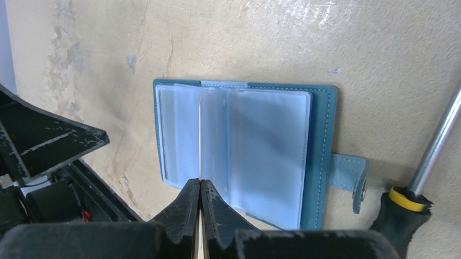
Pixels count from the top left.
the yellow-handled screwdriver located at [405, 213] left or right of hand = Right
